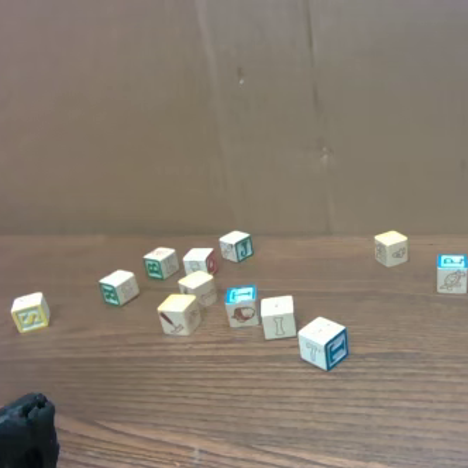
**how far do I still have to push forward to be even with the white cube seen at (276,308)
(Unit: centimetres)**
Something like 30.4 cm.

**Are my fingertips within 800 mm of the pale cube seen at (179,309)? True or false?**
True

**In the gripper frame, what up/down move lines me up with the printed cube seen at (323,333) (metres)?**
Move 0.154 m down.

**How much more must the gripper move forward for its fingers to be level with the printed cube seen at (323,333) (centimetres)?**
About 25.5 cm, forward only.

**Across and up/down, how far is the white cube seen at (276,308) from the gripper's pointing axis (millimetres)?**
It's 18 mm to the left and 159 mm down.

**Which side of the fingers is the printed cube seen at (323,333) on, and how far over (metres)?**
About 0.024 m to the right.

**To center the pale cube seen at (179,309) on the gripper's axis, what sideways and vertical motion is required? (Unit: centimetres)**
The sideways and vertical offset from the gripper's axis to the pale cube seen at (179,309) is 11.6 cm to the left and 17.0 cm down.

